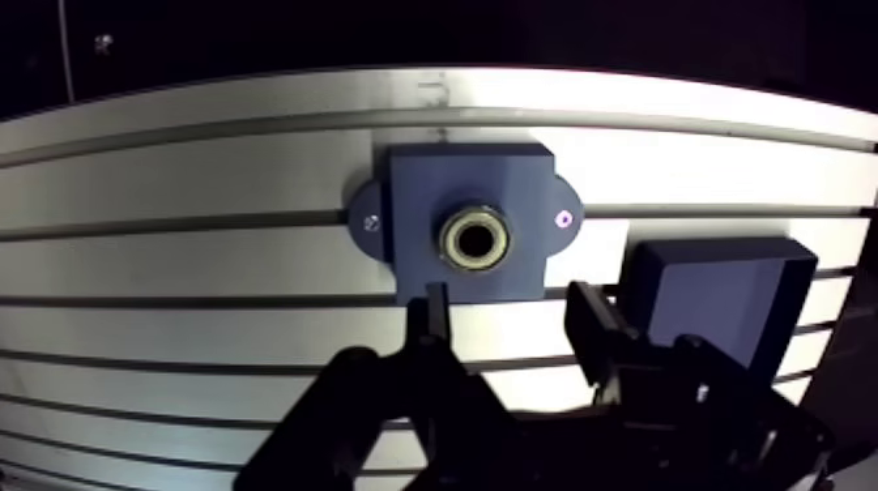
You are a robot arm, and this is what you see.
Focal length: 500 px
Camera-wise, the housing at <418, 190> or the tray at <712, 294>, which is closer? The housing.
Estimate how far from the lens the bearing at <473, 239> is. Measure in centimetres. 23.2 centimetres.
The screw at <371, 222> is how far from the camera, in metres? 0.245 metres.
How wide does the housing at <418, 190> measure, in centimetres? 7.8 centimetres.
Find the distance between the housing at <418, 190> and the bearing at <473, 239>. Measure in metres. 0.034 metres.
